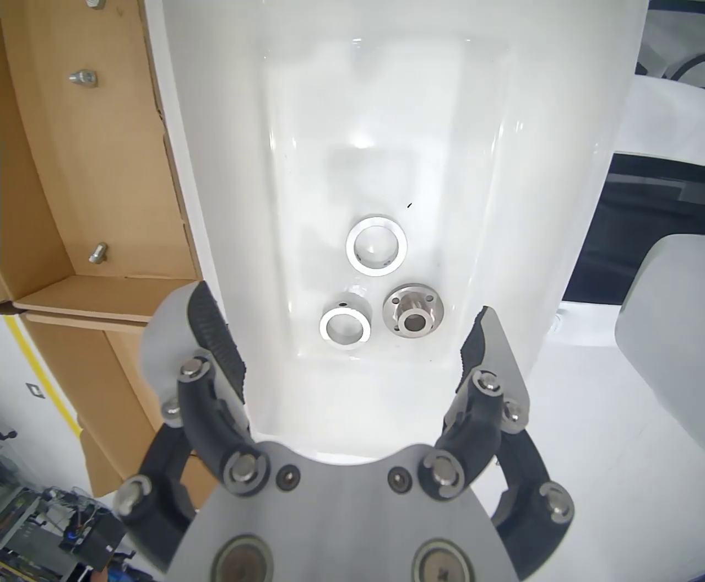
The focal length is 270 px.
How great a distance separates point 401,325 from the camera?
23.3cm

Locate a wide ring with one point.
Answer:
[377,246]

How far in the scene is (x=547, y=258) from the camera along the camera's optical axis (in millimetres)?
217

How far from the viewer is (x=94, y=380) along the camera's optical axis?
31.0 centimetres

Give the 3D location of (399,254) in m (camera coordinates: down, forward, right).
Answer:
(-0.033, 0.216, 0.046)

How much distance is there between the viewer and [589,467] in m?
0.433

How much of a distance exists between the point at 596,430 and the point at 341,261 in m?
0.487

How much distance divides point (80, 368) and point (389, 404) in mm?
372

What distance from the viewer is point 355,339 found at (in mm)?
258

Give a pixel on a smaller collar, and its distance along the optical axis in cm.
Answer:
(344, 327), 26.2 cm

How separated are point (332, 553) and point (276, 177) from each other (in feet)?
0.737

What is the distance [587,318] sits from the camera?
0.291 m

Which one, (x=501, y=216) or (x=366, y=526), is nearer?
(x=366, y=526)

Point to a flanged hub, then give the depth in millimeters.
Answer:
(413, 314), 230 millimeters

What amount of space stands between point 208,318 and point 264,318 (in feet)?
0.596

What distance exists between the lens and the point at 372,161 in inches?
7.81

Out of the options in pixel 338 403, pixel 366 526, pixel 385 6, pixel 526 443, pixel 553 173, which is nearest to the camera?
pixel 366 526

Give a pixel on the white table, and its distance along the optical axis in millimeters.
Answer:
(386, 111), 183 millimeters

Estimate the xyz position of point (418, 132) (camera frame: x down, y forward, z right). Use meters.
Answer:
(-0.117, 0.187, 0.054)

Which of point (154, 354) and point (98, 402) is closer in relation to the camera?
point (154, 354)

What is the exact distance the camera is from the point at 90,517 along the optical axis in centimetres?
227.8

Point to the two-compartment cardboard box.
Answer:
(111, 166)
